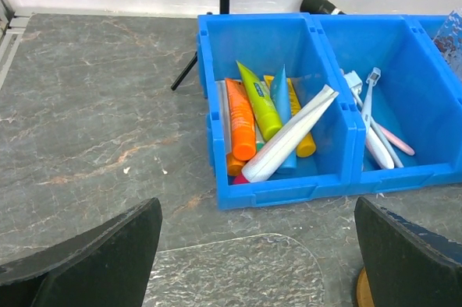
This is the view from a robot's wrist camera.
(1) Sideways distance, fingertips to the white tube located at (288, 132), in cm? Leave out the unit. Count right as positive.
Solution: +3.3
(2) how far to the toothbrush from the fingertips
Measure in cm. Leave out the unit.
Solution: 37.4
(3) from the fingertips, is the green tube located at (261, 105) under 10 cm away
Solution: no
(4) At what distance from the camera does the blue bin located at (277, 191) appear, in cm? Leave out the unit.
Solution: 37.4
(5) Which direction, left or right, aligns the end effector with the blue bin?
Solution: right
